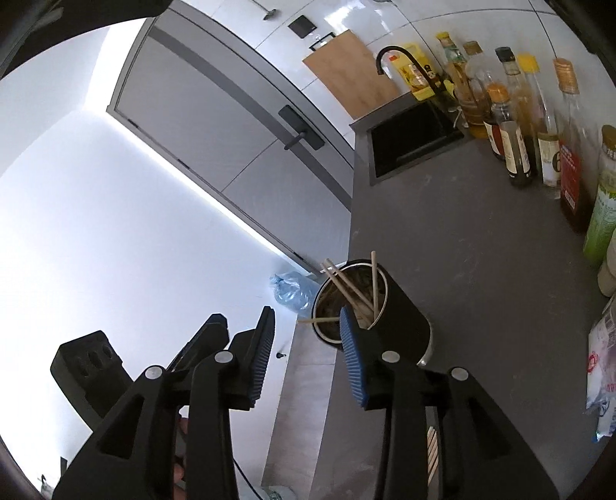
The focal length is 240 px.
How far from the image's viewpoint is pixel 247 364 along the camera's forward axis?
0.080 metres

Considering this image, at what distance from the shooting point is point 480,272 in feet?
0.987

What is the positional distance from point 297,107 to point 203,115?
1.744ft

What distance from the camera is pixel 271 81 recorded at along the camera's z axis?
0.864 m

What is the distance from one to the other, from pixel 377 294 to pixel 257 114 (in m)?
1.120

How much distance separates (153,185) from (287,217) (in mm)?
930

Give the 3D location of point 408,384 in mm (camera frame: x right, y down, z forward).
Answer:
(34, 42, 64)

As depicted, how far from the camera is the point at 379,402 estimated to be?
6.6cm

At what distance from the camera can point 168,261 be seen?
47.71 inches

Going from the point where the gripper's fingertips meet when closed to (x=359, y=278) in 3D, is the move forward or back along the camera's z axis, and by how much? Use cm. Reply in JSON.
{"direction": "forward", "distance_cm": 16.1}

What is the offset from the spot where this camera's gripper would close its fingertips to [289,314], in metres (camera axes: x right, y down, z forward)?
(-0.125, 0.414, 1.652)

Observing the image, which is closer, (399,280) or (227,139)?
(399,280)

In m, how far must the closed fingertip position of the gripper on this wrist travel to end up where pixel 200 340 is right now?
0.076

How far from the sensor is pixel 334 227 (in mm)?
1589

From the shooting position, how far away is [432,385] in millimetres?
66

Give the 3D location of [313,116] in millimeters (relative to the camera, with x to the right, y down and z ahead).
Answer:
(39, -662, 990)

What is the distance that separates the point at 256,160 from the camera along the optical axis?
4.141 feet

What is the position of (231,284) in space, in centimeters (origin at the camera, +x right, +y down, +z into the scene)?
(-48.3, 18.7, 148.9)

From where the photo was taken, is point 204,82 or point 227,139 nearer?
point 204,82

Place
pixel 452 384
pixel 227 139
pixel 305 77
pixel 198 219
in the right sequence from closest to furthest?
pixel 452 384 → pixel 305 77 → pixel 227 139 → pixel 198 219

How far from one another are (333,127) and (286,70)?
0.363 meters

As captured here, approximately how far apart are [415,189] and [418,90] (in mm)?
580

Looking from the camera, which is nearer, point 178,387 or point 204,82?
point 178,387

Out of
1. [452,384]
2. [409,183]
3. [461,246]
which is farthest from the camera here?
[409,183]

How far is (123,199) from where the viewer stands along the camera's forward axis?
41.72 inches

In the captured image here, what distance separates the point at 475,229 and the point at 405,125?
1.909 ft

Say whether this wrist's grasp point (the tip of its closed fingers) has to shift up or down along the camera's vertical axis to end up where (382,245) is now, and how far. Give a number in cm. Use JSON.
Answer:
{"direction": "up", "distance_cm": 5.8}
